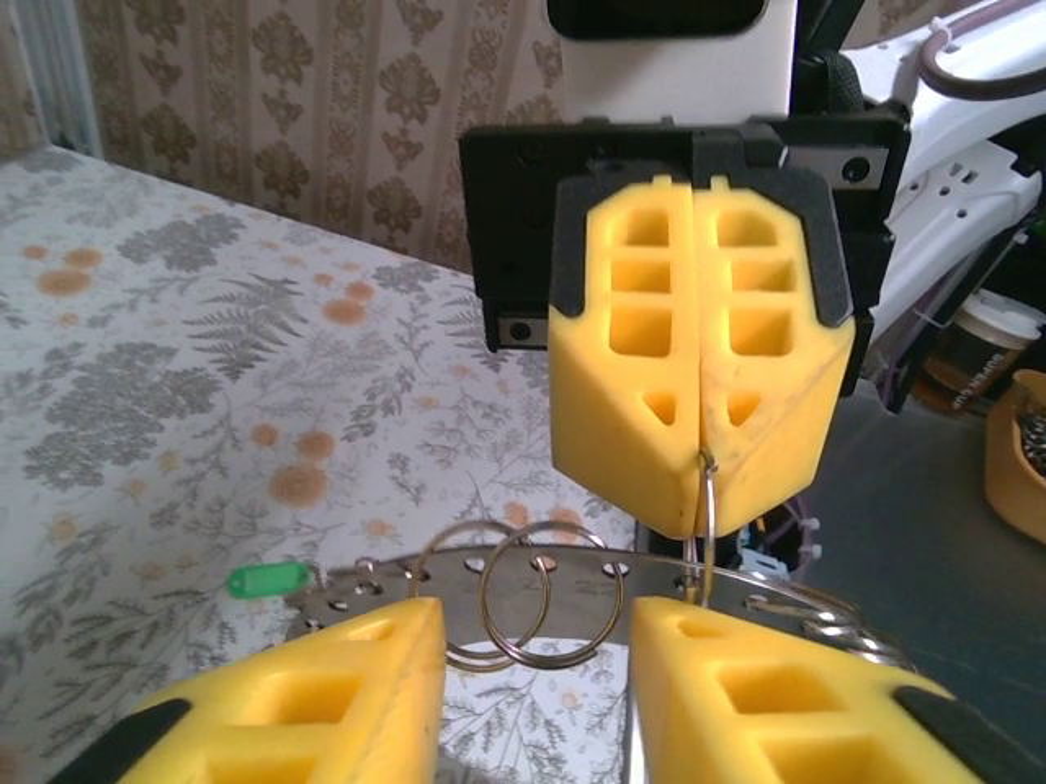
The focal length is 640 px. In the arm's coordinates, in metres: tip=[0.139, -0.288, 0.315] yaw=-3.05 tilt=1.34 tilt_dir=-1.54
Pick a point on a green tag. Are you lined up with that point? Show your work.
Green tag: at (270, 579)
Spot straight below the gripper: below the picture
Gap right in the picture ≈ -0.103 m
Gap up in the picture ≈ 0.184 m
Picture right, in the arm's axes = (cos(yaw), sin(yaw)) = (cos(-3.05), sin(-3.05)) = (-0.996, -0.091)
Picture up, in the arm's axes = (-sin(yaw), cos(yaw)) = (0.091, -0.996)
Move = gap right × picture right + gap up × picture up = -0.103 × (-0.996, -0.091) + 0.184 × (0.091, -0.996) = (0.119, -0.174) m
Goal = tip + move = (0.139, -0.288) + (0.119, -0.174) = (0.258, -0.462) m
Length of the move = √(0.119² + (-0.174)²) = 0.211 m
Lined up (within 0.02 m)? 0.211 ≥ 0.02, so no
